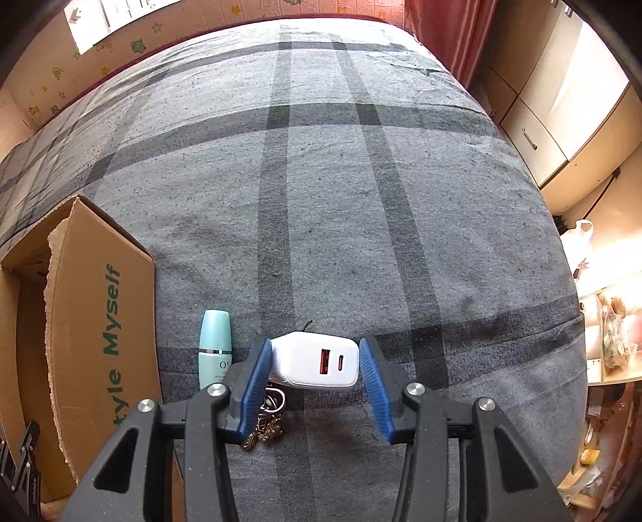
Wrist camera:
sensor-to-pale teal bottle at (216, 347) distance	16.3 cm
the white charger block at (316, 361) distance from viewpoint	10.8 cm
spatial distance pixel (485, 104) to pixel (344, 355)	126.6 cm
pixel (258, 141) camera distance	24.8 cm
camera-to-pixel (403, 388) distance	7.4 cm
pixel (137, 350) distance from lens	14.8 cm
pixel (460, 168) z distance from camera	23.4 cm
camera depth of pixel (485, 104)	70.6 cm
